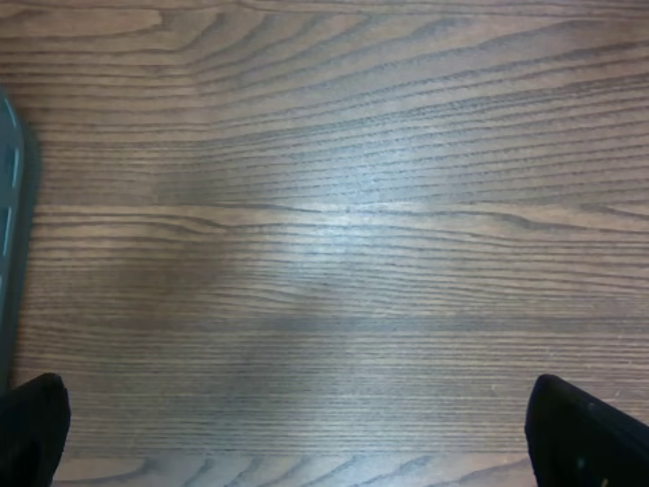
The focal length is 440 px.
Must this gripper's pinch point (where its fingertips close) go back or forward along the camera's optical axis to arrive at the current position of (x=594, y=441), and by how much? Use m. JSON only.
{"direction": "back", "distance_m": 0.023}

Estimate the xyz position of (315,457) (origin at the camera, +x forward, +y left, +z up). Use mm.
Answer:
(286, 6, -140)

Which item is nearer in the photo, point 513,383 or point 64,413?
point 64,413

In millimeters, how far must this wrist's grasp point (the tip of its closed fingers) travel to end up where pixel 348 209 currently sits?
199

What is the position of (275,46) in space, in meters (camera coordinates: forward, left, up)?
(0.277, 0.032, 0.125)

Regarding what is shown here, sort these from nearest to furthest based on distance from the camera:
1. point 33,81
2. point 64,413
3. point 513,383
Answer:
point 64,413
point 33,81
point 513,383

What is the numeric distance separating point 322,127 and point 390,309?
12.4cm

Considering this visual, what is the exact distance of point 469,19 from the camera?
0.951 ft

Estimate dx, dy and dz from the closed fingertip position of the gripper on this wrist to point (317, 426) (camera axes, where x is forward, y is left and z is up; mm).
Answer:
(190, -3, -85)

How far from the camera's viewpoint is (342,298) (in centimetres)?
28.5

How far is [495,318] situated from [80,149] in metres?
0.29

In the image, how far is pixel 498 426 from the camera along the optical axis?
298 mm

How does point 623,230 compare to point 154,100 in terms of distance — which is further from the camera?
point 623,230

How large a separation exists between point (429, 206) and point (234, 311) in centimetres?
14.2

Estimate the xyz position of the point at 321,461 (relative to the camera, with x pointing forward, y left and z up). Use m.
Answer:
(0.286, 0.003, -0.143)

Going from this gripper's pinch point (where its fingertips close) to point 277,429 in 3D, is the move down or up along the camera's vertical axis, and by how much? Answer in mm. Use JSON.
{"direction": "down", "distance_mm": 87}

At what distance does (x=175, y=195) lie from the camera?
272 mm

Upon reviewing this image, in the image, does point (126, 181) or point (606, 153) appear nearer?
point (126, 181)

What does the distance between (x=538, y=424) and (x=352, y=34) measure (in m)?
0.26

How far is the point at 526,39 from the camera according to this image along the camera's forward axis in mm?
294

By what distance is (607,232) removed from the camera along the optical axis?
0.30 meters

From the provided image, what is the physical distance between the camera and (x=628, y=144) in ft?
0.99

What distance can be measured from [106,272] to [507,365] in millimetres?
268

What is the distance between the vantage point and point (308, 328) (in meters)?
0.28

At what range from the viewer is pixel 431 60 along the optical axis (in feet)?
0.94

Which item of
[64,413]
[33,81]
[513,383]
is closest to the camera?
[64,413]

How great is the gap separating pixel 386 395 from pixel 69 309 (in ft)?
0.69
